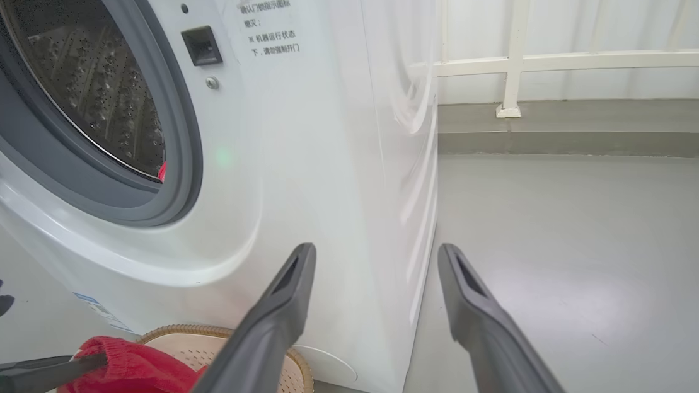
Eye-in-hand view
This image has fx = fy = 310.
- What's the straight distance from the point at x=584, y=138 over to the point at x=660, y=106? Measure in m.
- Roughly 0.327m.
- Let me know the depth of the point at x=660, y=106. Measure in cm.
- Roughly 93.3cm.
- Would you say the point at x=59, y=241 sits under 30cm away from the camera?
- No.
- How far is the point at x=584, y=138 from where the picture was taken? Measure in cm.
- Roughly 89.1cm.
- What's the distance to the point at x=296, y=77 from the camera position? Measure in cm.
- Roughly 18.7cm.
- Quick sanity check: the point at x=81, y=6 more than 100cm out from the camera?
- No.
